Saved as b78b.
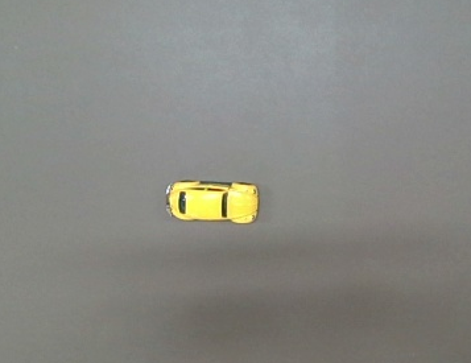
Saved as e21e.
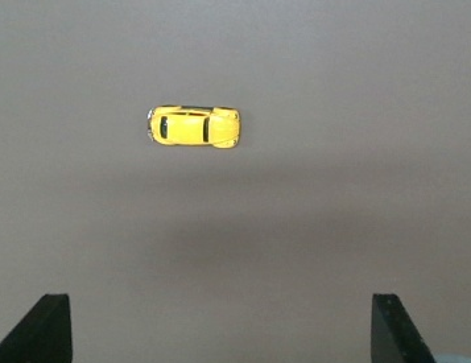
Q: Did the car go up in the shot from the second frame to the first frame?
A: no
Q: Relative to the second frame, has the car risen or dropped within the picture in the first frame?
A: dropped
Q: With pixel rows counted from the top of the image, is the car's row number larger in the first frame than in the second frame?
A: yes
